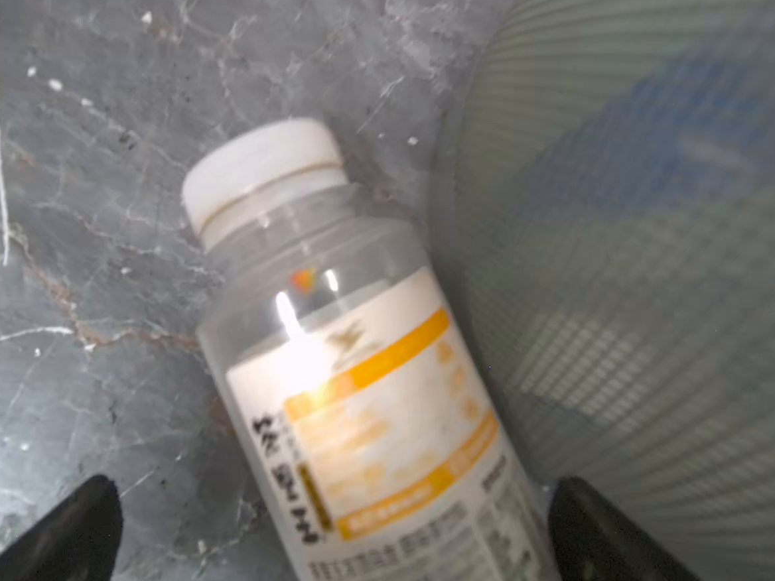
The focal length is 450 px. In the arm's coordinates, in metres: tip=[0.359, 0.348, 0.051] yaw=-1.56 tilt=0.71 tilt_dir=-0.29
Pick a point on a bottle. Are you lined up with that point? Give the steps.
Bottle: pixel (393, 483)
Going straight down, the gripper lands at: (330, 496)
Gap right in the picture ≈ 0.008 m
Gap up in the picture ≈ 0.006 m
Picture right, in the arm's axes = (cos(yaw), sin(yaw)) = (cos(-1.56), sin(-1.56)) = (0.011, -1.000)
Picture up, in the arm's axes = (-sin(yaw), cos(yaw)) = (1.000, 0.011)
Move = gap right × picture right + gap up × picture up = 0.008 × (0.011, -1.000) + 0.006 × (1.000, 0.011) = (0.006, -0.008) m
New position = tip + move = (0.359, 0.348) + (0.006, -0.008) = (0.365, 0.340) m
Length of the move = √(0.006² + (-0.008)²) = 0.010 m
Lined up (within 0.02 m)? 0.010 < 0.02, so yes
